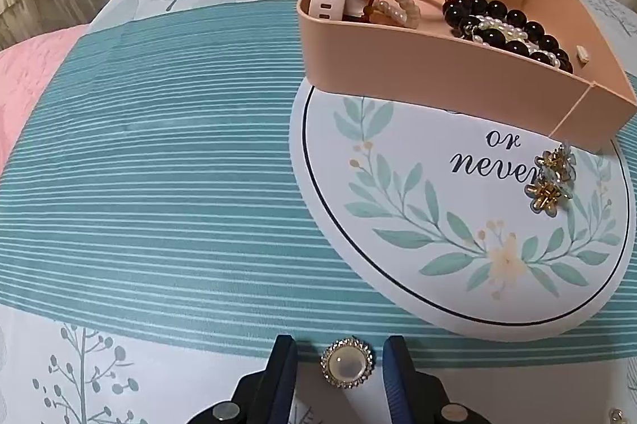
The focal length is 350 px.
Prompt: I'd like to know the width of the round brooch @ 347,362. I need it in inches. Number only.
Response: 0.8

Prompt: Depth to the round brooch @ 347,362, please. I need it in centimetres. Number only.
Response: 12.6

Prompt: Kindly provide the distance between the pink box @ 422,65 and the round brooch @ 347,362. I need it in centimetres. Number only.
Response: 13.3

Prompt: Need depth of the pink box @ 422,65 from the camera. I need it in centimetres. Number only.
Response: 13.7

